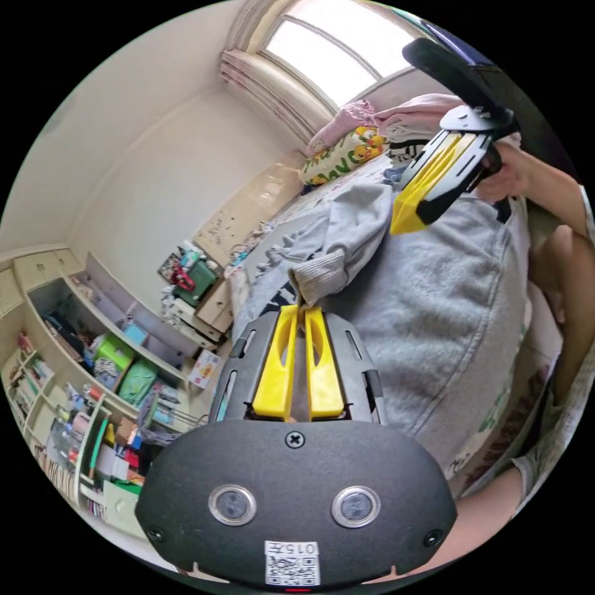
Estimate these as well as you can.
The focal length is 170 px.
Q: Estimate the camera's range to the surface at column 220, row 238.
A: Roughly 329.6 cm.
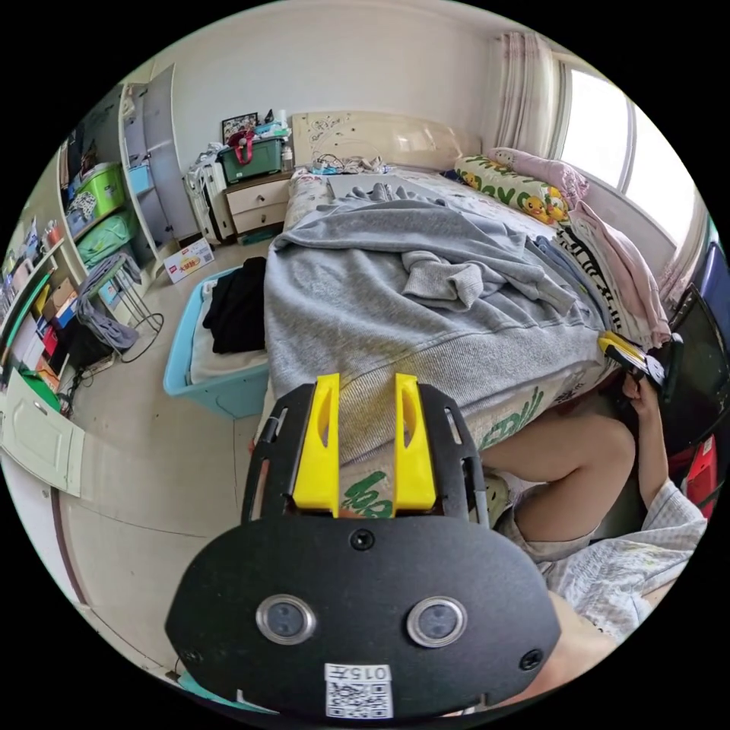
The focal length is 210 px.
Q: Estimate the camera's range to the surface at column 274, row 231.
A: Roughly 239.3 cm.
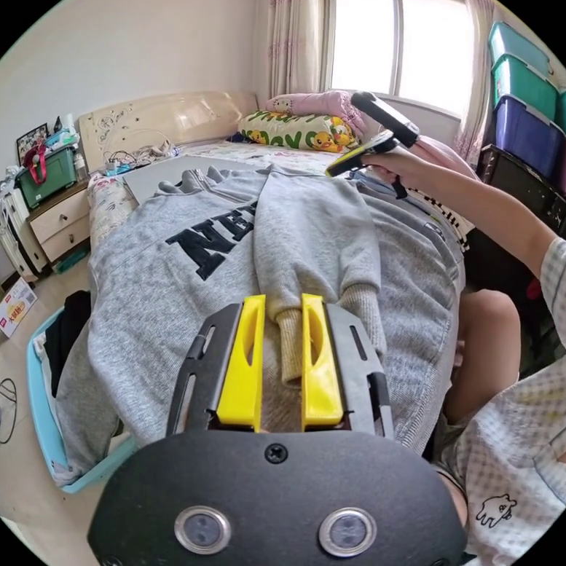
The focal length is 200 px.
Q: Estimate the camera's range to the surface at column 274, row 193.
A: Roughly 70.6 cm.
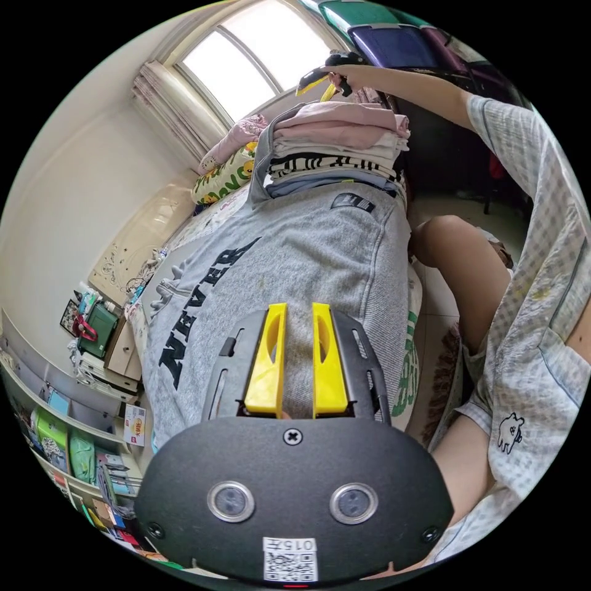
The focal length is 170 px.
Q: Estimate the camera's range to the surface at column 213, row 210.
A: Roughly 185.2 cm.
